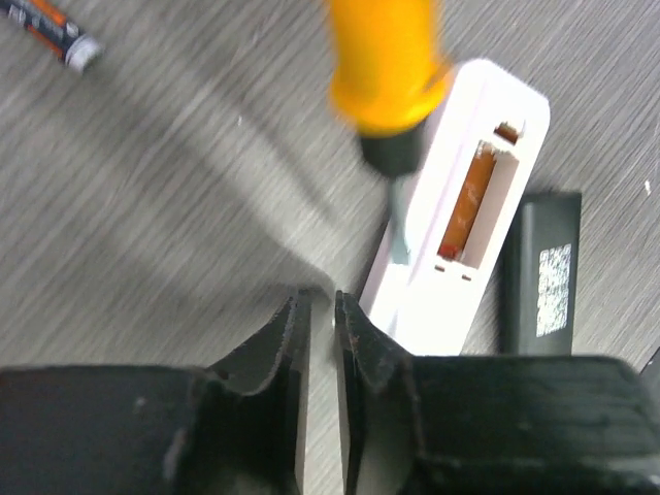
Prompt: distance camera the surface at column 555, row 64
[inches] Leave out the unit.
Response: 6.9

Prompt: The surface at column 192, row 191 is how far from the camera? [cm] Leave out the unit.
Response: 13.1

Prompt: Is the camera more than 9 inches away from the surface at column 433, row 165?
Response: No.

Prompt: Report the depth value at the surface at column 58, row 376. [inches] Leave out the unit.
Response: 1.3

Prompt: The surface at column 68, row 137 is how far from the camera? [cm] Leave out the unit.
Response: 11.5

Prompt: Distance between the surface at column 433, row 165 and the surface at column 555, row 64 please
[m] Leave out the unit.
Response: 0.085

